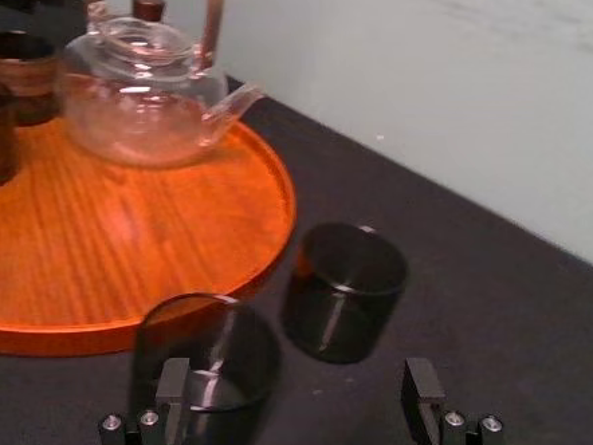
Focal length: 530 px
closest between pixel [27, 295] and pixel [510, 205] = pixel [27, 295]
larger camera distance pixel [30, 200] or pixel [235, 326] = pixel [30, 200]
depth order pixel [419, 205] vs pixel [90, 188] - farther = pixel [419, 205]
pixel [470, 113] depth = 20.2 inches
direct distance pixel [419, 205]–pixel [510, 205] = 3.9 inches
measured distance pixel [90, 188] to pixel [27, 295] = 4.6 inches
